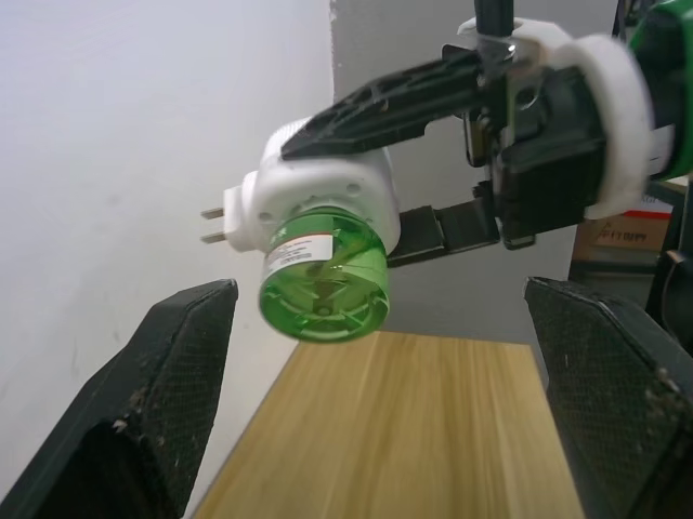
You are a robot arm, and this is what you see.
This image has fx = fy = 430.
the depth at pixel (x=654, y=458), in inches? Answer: Around 2.4in
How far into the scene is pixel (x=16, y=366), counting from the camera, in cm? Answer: Around 18.4cm
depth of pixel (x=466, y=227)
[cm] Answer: Around 17.8cm
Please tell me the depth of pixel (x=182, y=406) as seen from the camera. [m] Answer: Around 0.069m
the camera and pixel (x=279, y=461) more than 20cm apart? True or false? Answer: True
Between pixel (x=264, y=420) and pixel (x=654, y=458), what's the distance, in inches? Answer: Around 16.5in
